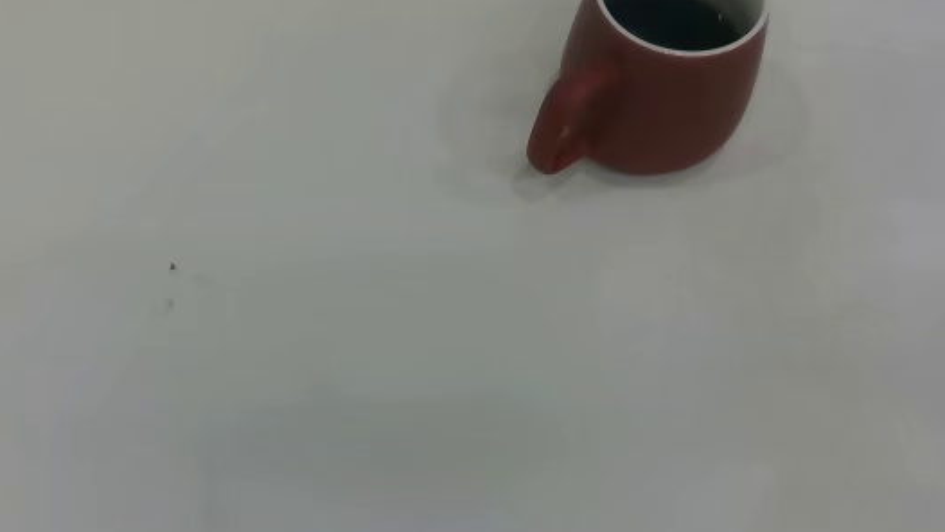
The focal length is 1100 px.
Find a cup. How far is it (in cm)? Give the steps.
Position in the image: (667, 69)
Endpoints: (561, 63), (759, 63)
Size in the image = 759 − 561 = 198 px
Actual size ≈ 9.1 cm
Distance from the camera = focal length × actual size ÷ size in the image = 1100 × 9.1 ÷ 198 = 50.6 cm
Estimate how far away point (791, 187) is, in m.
0.571
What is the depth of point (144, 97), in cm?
60.8
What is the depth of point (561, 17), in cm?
62.6
